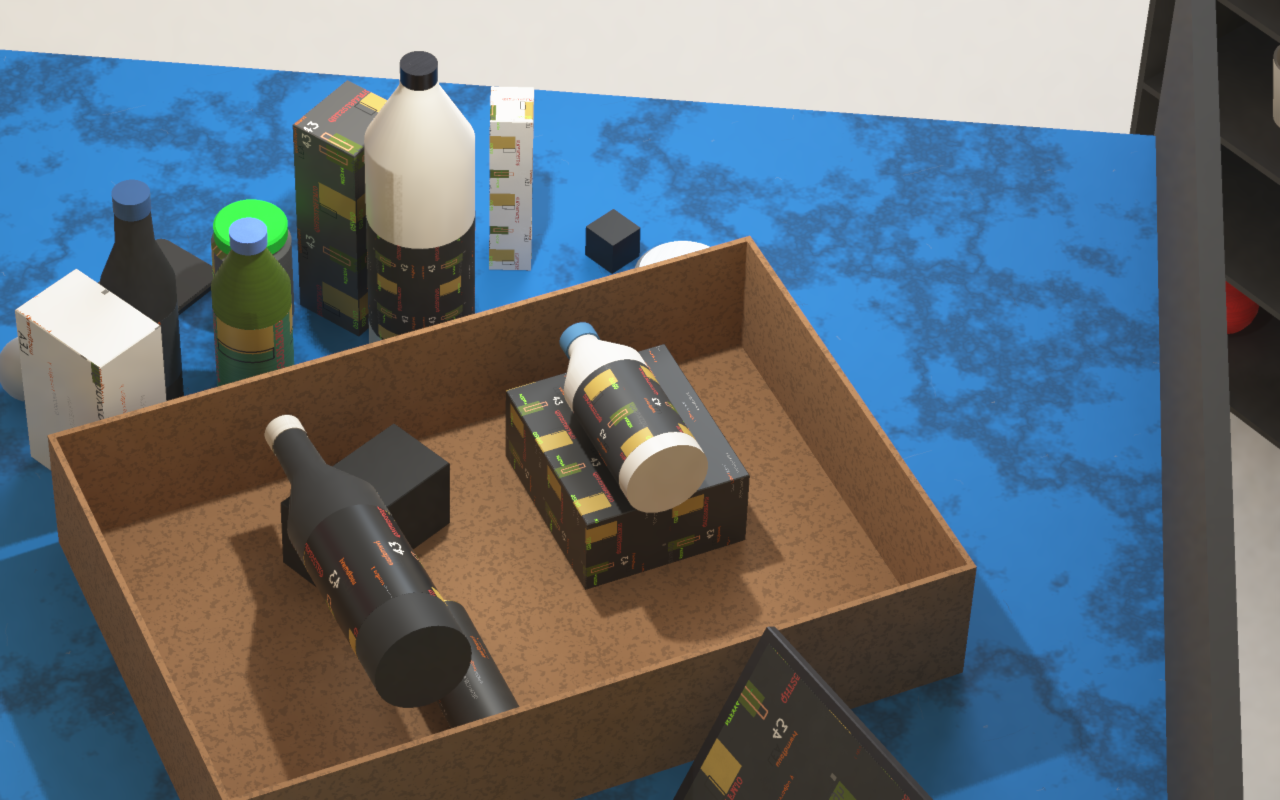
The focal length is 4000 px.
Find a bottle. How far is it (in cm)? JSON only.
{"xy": [369, 576], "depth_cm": 293.9}
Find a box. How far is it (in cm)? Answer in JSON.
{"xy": [84, 359], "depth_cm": 308.3}
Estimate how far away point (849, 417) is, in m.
3.16
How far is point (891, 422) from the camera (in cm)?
329.0
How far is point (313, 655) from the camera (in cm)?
308.6
